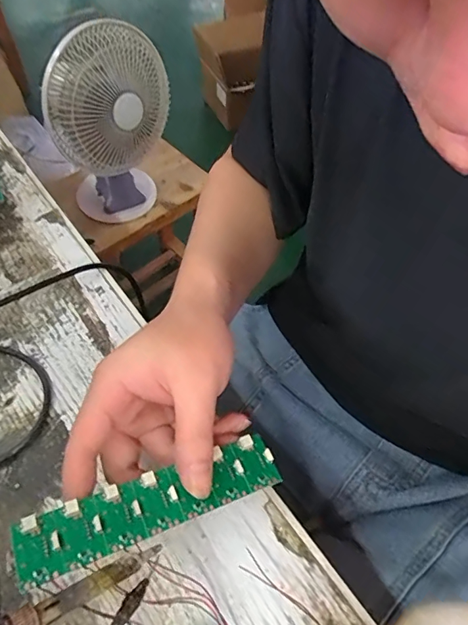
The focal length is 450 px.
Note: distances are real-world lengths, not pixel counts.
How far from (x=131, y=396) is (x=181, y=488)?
57 mm

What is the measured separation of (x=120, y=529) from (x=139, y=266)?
93.0 cm

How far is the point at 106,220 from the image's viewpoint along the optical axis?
2.701ft

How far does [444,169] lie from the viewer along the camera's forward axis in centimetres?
26.3

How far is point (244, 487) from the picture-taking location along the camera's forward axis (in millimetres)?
249

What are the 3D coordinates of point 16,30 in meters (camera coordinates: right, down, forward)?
(-0.729, -0.942, 1.497)

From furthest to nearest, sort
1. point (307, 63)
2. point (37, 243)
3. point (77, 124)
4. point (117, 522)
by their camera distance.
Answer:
1. point (77, 124)
2. point (37, 243)
3. point (307, 63)
4. point (117, 522)

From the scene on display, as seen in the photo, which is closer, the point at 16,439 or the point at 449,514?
the point at 16,439

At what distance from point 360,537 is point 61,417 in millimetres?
266

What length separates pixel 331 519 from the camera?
404 mm

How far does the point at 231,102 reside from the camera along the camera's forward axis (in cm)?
141.8

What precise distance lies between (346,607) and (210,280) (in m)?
0.211

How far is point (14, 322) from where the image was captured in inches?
13.89

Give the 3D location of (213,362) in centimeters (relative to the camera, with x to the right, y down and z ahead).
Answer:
(-1.2, 2.9, 25.9)

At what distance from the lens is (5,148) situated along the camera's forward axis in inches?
18.38

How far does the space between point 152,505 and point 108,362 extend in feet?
0.268

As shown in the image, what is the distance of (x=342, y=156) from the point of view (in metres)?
0.301

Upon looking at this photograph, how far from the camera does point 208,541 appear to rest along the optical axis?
268 mm

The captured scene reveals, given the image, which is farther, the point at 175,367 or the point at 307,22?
the point at 307,22

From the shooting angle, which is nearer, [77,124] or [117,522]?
[117,522]

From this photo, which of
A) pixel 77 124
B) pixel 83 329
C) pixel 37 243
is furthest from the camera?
pixel 77 124

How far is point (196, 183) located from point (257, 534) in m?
0.757

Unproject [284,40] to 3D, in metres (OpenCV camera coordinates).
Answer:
(0.033, -0.178, 0.292)
